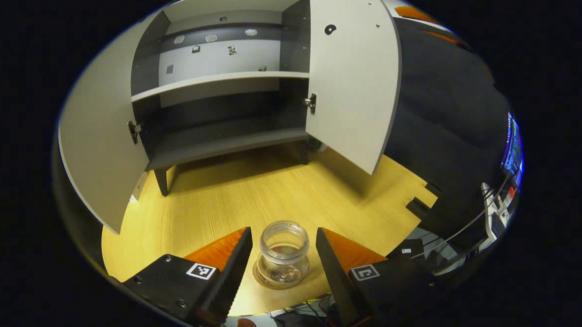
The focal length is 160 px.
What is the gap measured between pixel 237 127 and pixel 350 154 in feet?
1.04

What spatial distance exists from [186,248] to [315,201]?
0.940ft

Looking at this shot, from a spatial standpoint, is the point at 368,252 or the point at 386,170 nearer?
the point at 368,252

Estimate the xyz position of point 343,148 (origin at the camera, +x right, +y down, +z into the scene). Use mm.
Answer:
(101, -33, 290)

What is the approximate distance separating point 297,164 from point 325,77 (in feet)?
0.90

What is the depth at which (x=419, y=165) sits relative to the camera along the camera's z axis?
66.6cm

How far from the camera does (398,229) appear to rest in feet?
0.81

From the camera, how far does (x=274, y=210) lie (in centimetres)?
30.3

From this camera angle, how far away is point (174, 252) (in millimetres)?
187

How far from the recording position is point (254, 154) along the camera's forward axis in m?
0.49

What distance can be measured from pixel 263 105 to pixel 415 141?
798 millimetres

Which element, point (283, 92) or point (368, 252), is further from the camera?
point (283, 92)

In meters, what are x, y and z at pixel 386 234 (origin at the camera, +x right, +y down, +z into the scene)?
(0.190, 0.158, 0.241)

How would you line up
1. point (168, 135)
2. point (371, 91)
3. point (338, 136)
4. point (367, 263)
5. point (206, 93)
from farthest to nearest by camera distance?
point (206, 93), point (168, 135), point (338, 136), point (371, 91), point (367, 263)

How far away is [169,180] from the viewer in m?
0.36

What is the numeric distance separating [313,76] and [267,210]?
1.173ft

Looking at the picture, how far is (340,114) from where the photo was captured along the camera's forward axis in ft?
0.91

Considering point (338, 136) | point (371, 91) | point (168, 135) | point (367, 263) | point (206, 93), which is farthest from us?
point (206, 93)

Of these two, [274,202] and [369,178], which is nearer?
[274,202]

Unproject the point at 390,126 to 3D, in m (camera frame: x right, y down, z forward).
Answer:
(0.147, -0.062, 0.195)

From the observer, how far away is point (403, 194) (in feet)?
1.11

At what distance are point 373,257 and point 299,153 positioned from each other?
1.237ft

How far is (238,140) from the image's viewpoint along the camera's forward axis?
346 millimetres
